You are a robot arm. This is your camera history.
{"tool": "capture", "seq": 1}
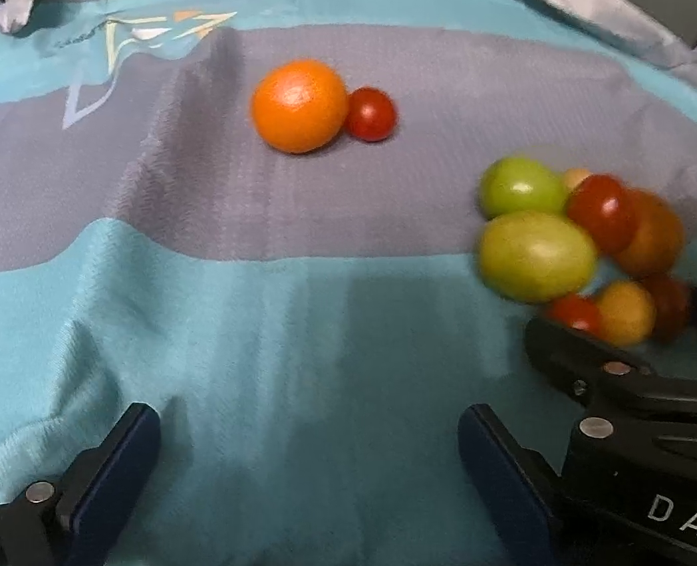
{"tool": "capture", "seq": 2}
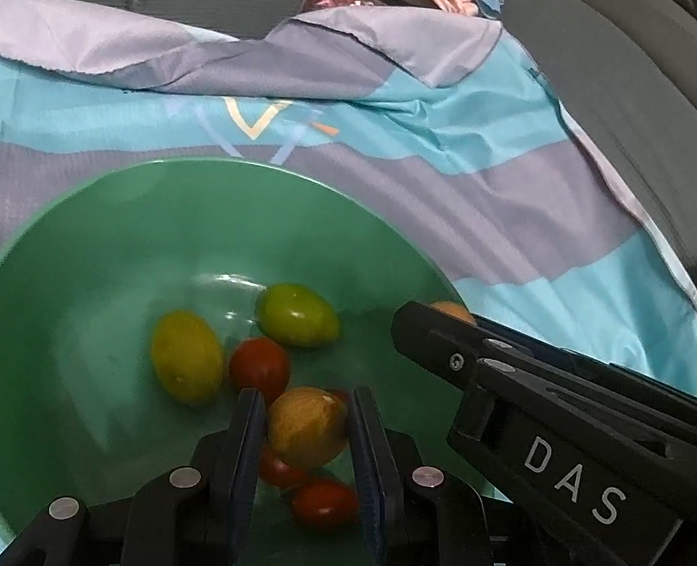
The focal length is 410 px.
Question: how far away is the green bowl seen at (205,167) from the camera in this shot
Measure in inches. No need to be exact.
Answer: 7 inches

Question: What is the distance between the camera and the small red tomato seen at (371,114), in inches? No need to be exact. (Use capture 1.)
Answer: 7 inches

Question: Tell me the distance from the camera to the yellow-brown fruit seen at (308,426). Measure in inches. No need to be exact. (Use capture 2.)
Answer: 5 inches

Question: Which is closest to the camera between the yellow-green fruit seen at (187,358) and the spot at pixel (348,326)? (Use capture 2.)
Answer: the yellow-green fruit seen at (187,358)

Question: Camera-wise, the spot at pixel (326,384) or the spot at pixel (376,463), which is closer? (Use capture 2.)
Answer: the spot at pixel (376,463)

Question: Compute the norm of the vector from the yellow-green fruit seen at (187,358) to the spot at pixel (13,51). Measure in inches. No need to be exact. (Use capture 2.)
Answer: 15 inches

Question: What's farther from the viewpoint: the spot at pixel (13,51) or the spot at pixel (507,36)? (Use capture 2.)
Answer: the spot at pixel (507,36)

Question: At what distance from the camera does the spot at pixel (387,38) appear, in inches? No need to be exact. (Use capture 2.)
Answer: 17 inches

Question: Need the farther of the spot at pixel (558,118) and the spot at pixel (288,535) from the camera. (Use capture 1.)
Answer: the spot at pixel (558,118)

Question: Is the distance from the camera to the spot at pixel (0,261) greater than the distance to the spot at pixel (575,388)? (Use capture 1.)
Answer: yes

